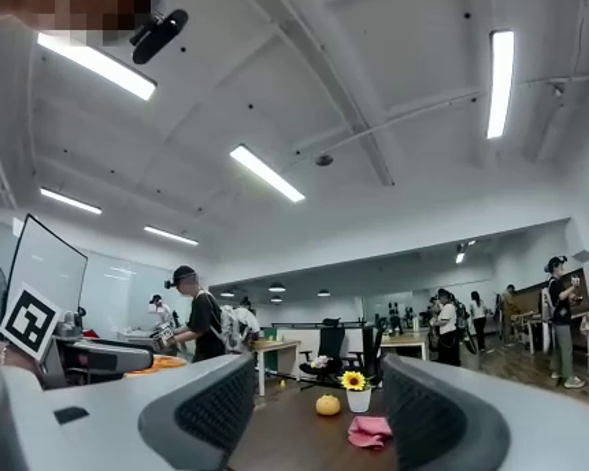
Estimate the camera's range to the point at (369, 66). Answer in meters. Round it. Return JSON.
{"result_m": 1.8}
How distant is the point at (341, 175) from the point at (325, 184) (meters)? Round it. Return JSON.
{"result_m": 0.4}
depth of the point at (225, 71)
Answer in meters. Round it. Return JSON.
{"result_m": 2.0}
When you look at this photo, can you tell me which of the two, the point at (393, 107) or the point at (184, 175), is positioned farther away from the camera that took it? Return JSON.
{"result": "point at (184, 175)"}
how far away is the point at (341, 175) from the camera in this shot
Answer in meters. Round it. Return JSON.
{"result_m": 3.6}
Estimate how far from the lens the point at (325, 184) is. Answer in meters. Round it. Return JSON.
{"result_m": 3.8}
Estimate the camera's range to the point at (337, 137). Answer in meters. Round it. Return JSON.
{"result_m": 2.8}
